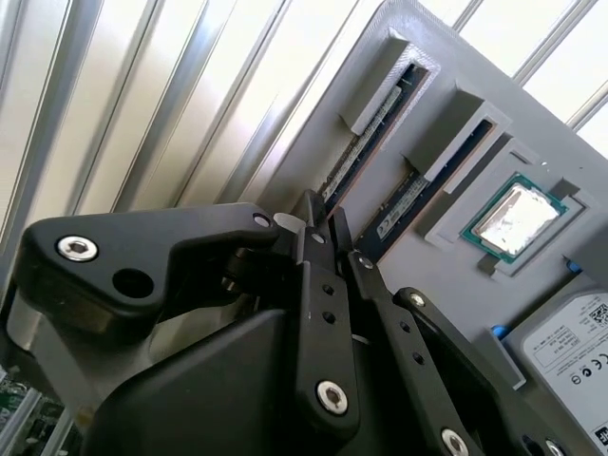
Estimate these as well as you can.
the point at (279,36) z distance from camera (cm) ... 14.5
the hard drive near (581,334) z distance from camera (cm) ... 18.9
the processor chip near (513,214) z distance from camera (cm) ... 17.3
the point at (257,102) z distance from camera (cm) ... 15.7
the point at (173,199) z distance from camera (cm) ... 17.7
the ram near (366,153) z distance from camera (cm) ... 14.3
